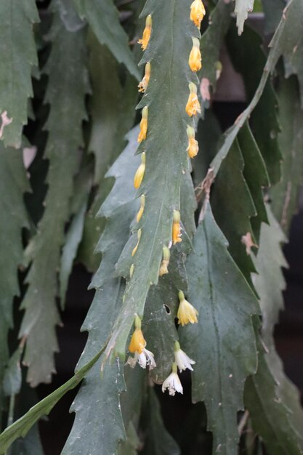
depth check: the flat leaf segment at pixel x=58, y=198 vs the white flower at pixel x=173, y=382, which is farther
the flat leaf segment
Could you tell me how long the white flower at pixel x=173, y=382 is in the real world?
1.5 cm
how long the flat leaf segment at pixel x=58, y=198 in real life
22.9 cm
